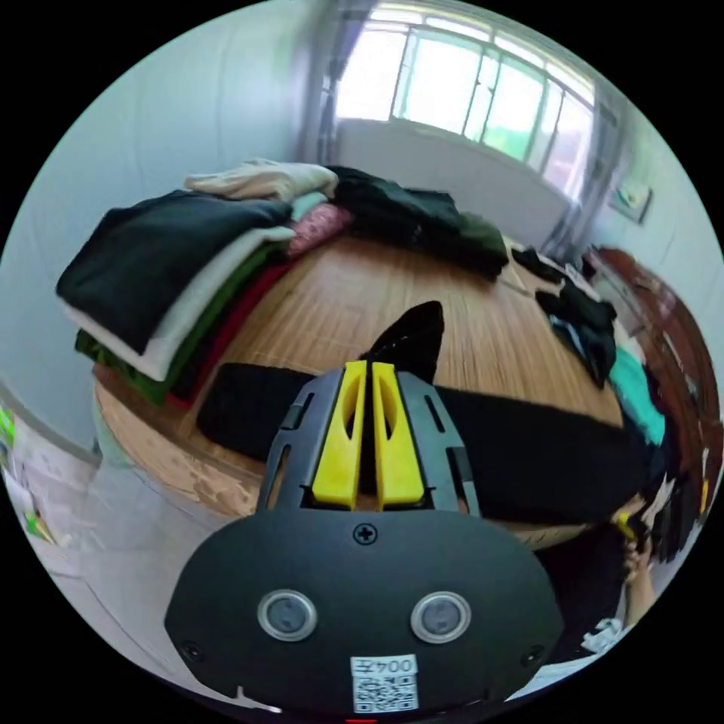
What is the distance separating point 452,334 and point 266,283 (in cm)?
45.0

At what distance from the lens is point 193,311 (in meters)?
0.221

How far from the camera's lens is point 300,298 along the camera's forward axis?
467mm

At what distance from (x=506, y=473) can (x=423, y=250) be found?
2.444 feet

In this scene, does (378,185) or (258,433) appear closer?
(258,433)

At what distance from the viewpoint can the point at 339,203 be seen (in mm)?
633

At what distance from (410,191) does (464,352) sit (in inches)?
29.91

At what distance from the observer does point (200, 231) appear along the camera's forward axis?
7.26 inches

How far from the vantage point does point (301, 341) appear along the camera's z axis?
1.296 ft

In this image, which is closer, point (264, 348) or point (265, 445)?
point (265, 445)

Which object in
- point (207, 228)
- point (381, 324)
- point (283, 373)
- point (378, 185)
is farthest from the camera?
point (378, 185)

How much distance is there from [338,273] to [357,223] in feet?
1.030

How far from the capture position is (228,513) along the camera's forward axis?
0.247m

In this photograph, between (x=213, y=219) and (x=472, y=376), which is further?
(x=472, y=376)

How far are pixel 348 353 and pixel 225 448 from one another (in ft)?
0.859

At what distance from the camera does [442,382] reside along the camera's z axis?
38.1cm

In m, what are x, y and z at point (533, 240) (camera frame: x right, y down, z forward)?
(1.821, -1.408, 1.605)

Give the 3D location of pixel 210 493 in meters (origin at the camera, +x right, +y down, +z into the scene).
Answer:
(-0.249, 0.198, 0.255)

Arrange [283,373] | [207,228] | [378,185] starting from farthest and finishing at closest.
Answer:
[378,185], [283,373], [207,228]

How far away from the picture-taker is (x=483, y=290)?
619 millimetres

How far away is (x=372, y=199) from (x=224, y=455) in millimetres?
822

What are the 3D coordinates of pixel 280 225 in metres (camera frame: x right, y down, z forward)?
(-0.170, -0.293, 0.351)

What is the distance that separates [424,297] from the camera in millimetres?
532
